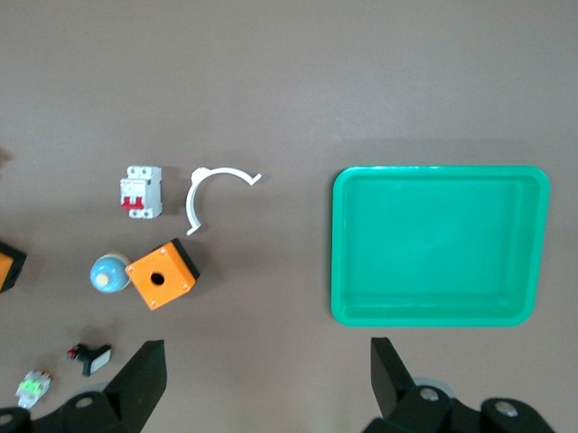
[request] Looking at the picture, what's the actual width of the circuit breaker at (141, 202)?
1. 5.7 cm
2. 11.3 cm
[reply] 1. 5.7 cm
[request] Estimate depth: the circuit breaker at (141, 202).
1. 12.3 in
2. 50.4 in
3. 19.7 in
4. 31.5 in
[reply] 3. 19.7 in
